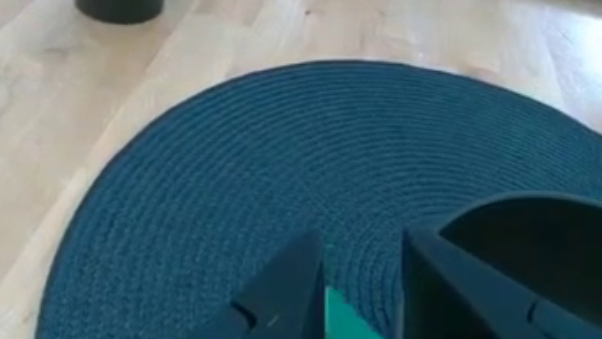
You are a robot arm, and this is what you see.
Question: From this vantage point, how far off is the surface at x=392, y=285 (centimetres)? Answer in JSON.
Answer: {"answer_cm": 26.7}

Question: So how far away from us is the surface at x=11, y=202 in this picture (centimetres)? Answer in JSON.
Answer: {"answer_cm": 26.3}

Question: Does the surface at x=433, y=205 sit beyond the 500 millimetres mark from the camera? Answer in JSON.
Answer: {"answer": false}

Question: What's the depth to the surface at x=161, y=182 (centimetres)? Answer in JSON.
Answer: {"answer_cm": 28.4}

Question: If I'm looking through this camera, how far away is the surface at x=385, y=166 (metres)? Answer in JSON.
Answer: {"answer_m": 0.324}

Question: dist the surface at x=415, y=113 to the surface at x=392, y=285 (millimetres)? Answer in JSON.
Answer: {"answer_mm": 136}

